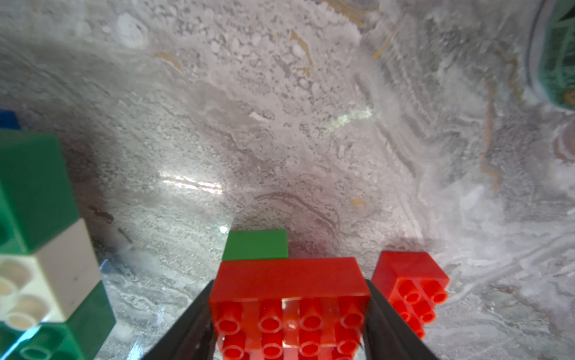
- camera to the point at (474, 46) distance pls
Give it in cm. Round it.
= 8
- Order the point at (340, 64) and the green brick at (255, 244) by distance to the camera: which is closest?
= point at (340, 64)
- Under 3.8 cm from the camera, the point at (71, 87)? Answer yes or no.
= No
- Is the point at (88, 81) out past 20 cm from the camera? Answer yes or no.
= No
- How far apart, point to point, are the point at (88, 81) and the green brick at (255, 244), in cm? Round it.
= 9
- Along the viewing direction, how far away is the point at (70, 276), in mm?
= 77
